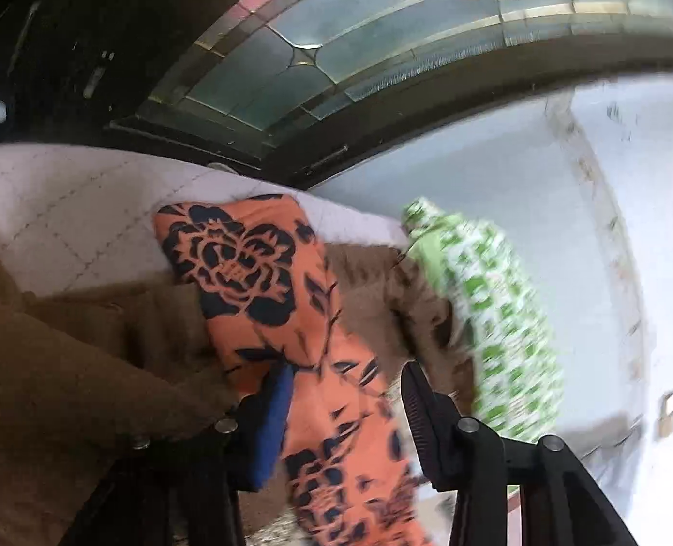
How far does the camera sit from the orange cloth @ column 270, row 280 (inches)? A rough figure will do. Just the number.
6

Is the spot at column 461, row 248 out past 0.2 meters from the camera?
Yes.

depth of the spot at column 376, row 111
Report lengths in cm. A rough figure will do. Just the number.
62

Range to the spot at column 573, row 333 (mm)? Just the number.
598

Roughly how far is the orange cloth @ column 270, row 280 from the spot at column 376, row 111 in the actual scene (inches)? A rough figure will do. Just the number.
25

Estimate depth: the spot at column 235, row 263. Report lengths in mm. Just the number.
139

